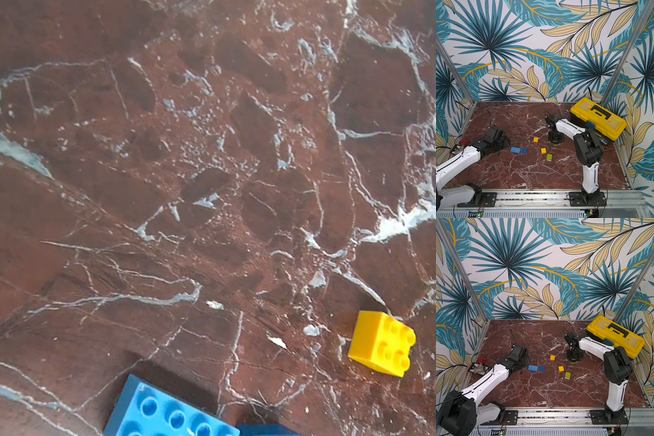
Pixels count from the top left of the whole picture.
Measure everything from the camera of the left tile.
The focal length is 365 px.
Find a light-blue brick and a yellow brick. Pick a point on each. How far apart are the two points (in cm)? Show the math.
Light-blue brick: at (172, 433), depth ≈ 18.0 cm
Yellow brick: at (380, 344), depth ≈ 23.6 cm
Offset across the image ≈ 13.8 cm
Depth offset = 23.6 - 18.0 = 5.6 cm
Straight-line distance = √(offset across the image² + depth offset²) = √(13.8² + 5.6²) = 14.9 cm
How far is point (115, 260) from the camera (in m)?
0.193
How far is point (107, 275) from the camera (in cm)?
19.1
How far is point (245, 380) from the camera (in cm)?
21.9
